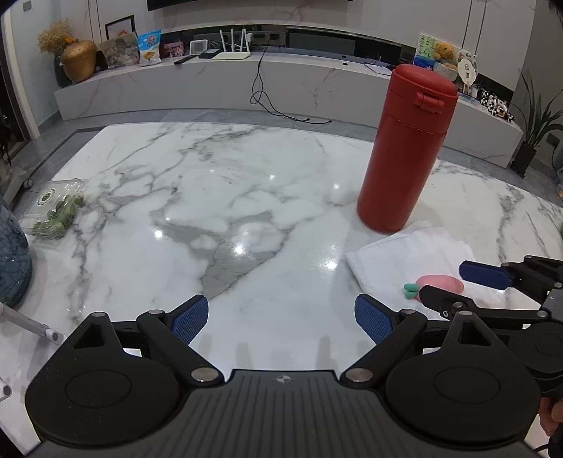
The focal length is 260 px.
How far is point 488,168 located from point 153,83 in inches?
81.86

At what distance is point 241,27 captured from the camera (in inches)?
45.60

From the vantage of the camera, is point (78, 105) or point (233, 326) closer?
point (233, 326)

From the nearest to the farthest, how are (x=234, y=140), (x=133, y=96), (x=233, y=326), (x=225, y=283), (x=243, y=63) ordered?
(x=233, y=326) → (x=225, y=283) → (x=234, y=140) → (x=243, y=63) → (x=133, y=96)

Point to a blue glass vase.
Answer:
[12, 254]

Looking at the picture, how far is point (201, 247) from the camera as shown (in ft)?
0.85

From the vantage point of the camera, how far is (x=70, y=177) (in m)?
0.34

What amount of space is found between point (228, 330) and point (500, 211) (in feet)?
1.44

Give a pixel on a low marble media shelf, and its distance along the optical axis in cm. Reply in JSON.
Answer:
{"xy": [246, 73], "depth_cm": 117.8}

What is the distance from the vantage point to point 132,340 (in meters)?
0.08

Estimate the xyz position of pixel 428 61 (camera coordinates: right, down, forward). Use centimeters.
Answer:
(81.8, -97.8, 106.8)

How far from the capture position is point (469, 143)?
1.18 metres

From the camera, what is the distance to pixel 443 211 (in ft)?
1.02

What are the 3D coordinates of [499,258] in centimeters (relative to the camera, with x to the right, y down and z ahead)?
(29.0, 3.0, 26.1)

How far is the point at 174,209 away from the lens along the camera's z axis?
0.29 m

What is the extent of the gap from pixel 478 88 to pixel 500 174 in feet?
1.80

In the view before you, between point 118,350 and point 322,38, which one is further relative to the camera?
point 322,38

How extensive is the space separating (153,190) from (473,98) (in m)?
1.67

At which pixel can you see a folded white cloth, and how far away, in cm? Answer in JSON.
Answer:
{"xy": [411, 257], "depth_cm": 24.9}

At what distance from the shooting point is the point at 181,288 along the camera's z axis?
0.23m

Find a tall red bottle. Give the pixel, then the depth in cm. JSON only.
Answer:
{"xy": [404, 148], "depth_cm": 20.2}
